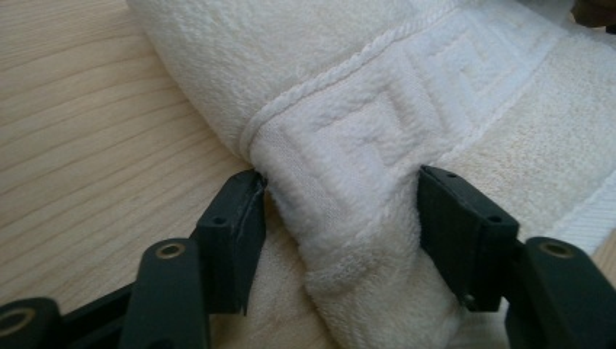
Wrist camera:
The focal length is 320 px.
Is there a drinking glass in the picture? No, there isn't.
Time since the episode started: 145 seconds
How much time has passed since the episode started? 145 seconds
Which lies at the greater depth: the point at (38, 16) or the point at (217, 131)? point at (38, 16)
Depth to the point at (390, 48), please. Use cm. 11.0
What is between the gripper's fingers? A white towel
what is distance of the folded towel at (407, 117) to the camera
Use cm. 10.6
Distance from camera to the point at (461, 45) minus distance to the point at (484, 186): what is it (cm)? 3.3
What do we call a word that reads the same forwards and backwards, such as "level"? A word that reads the same in both directions is called a palindrome.
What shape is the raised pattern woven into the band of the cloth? It is an angular, maze-like pattern of straight lines and right-angle turns, like a Greek key.
